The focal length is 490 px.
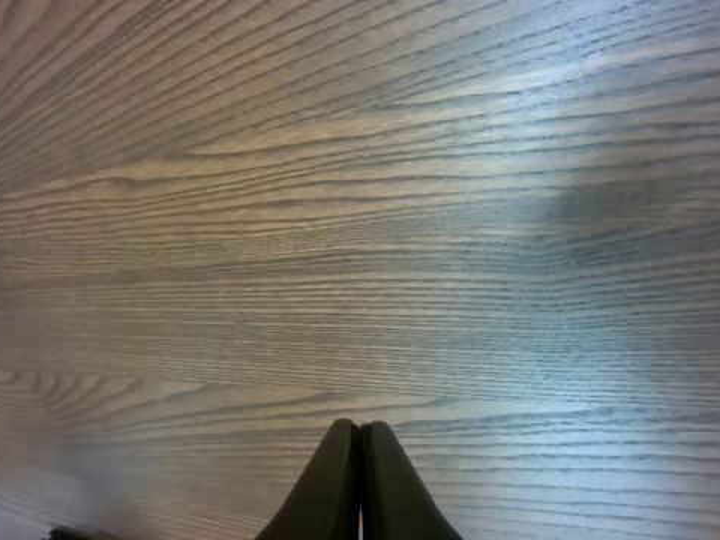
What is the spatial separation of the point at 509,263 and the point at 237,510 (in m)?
0.31

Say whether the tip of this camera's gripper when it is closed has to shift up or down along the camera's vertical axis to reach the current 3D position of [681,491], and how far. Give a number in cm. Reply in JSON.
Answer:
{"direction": "down", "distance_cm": 7.4}

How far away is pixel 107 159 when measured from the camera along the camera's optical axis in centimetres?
32.8

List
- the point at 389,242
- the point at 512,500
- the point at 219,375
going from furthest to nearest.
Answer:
the point at 219,375, the point at 512,500, the point at 389,242

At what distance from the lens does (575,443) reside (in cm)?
25.3

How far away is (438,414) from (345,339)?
69 mm

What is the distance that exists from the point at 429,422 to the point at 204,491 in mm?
227

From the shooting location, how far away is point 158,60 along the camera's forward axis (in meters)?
0.28

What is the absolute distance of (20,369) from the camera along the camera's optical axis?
46.7 centimetres

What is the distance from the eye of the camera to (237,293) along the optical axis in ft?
1.04

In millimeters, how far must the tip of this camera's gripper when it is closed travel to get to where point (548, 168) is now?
168

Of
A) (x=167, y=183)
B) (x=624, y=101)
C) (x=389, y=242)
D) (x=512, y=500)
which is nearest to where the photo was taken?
(x=624, y=101)

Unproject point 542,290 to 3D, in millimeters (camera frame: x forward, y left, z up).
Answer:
(234, -88, -10)

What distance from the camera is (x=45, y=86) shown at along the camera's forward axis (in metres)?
0.33

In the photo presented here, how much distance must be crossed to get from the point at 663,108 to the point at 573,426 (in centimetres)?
15.6

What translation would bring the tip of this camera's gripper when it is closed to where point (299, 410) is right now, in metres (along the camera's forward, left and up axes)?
(0.233, 0.040, -0.060)

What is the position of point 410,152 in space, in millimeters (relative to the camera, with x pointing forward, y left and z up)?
(240, -25, 58)

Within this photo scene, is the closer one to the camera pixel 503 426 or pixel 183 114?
pixel 503 426

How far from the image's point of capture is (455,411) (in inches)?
10.90

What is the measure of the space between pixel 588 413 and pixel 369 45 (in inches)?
8.31

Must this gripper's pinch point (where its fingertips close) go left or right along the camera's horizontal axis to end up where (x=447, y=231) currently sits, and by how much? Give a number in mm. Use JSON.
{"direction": "right", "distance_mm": 45}

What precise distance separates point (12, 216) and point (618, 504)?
47.3 cm

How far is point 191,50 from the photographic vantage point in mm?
273

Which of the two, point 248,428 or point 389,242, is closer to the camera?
point 389,242

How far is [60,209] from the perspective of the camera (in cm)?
36.5

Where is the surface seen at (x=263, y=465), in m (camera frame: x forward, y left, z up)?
(0.361, 0.072, -0.146)

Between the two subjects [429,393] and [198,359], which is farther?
[198,359]
